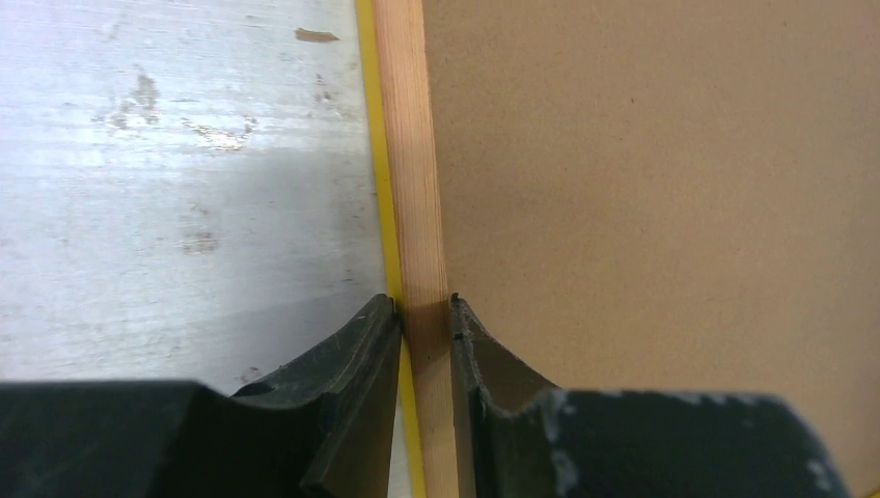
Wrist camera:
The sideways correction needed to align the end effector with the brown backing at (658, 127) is 96mm to the right.
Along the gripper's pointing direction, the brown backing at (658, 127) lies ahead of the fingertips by 78mm.
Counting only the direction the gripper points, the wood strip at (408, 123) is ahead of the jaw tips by 42mm.
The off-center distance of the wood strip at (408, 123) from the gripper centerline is 5mm to the left.
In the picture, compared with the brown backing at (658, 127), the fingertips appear lower.
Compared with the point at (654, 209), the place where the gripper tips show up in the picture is lower.
